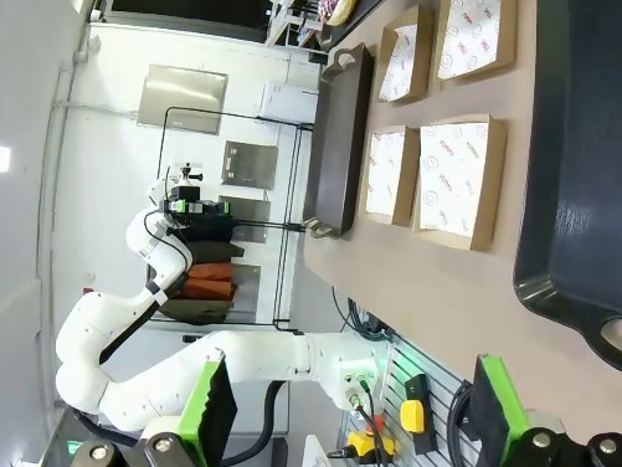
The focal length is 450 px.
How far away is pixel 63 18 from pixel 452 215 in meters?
3.92

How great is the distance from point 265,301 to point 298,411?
1.14 meters

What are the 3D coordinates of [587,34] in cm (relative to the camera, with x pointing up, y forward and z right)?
(18.2, 32.2, 24.5)

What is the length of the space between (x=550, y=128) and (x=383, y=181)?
1.157ft

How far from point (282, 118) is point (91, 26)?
2192 millimetres

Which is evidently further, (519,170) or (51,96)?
(51,96)

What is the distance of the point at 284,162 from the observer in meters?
4.43

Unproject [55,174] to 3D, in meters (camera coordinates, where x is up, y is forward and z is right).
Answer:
(0.555, 3.717, -2.389)

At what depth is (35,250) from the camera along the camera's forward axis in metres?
3.43

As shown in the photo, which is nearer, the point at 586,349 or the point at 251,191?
the point at 586,349

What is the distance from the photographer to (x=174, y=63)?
158.98 inches

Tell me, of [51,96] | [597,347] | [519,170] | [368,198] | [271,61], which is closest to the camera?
[597,347]

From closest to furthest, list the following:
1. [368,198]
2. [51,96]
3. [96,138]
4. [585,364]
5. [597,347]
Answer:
[597,347], [585,364], [368,198], [51,96], [96,138]

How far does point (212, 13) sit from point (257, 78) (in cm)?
85.1

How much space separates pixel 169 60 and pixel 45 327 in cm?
277.5

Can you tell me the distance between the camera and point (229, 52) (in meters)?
4.16

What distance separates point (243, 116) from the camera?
425.3 centimetres

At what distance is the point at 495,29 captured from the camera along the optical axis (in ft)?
1.49

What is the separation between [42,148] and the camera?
3331mm

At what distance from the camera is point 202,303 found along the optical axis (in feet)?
13.12

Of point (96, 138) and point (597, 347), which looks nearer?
point (597, 347)

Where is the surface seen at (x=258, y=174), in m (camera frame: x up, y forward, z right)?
(0.577, 4.372, -0.513)

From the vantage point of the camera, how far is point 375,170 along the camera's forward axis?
2.366ft
